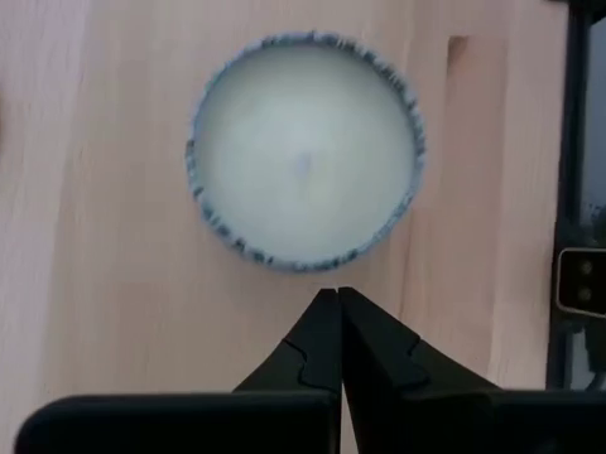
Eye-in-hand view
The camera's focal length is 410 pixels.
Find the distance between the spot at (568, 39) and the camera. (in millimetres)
318
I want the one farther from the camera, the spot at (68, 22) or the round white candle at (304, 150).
spot at (68, 22)
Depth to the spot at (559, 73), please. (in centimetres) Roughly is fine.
32
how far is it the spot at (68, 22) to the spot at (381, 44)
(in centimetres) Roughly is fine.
22
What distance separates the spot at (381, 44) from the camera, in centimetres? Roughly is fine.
30
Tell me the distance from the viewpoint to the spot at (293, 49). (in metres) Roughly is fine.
0.11
